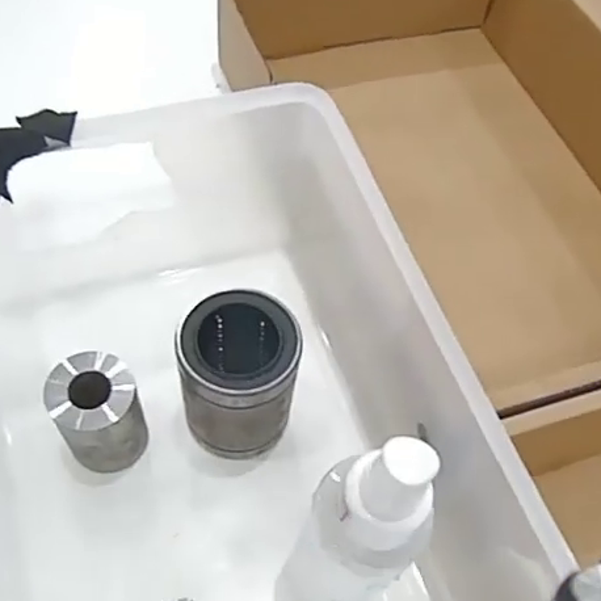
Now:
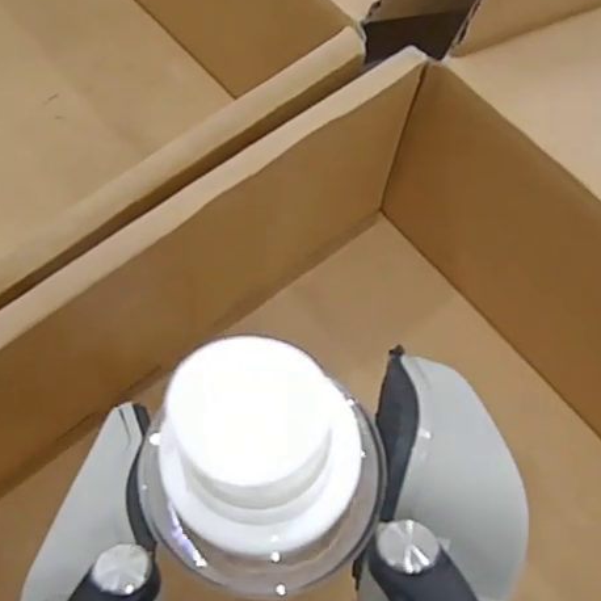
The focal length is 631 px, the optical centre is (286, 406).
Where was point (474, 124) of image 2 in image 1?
out of view
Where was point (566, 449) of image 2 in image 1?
out of view
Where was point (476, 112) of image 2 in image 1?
out of view
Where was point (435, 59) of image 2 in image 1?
out of view
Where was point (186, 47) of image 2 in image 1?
out of view
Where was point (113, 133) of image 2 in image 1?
[597, 293]
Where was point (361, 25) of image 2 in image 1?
out of view
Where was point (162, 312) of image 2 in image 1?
out of view
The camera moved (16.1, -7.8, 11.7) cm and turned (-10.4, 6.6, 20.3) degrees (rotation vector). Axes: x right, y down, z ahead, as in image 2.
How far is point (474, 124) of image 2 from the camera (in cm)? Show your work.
In image 1: out of view, so can't triangulate
Depth by eye ≈ 17.4 cm
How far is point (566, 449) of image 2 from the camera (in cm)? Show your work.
In image 1: out of view, so can't triangulate
Depth by eye ≈ 20.8 cm
